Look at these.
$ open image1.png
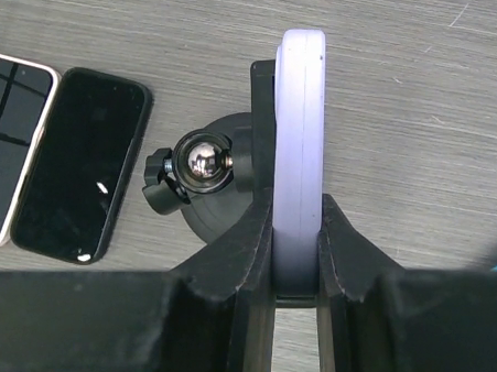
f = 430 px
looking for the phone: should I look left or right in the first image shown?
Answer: left
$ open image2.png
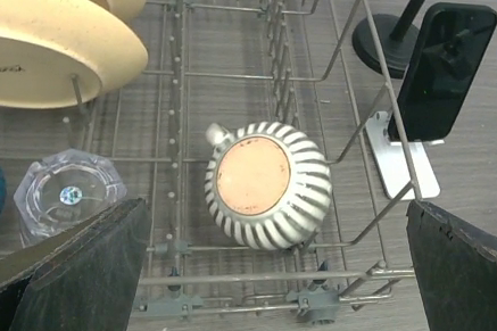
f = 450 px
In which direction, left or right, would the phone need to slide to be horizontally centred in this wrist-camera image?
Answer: left
